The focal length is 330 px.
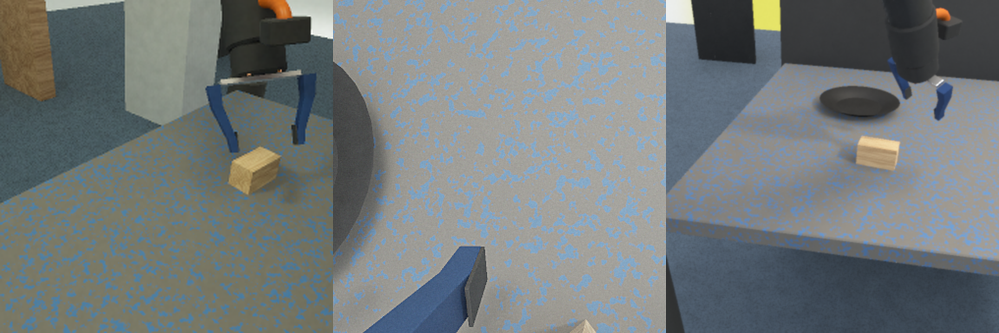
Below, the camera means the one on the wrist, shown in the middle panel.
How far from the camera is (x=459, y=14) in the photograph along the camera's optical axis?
27.4 cm

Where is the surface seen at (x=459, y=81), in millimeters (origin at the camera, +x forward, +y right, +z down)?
(261, -28, -63)

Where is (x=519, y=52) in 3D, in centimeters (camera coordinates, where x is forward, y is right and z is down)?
(25.1, 1.6, -8.3)

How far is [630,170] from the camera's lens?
0.682 ft

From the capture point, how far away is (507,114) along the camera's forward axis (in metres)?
0.243

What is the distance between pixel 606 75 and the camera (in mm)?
227

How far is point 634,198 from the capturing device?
0.666 ft

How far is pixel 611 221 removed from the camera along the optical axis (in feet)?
0.670

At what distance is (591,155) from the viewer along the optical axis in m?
0.218

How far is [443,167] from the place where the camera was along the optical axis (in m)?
0.249

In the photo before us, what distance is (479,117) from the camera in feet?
0.818
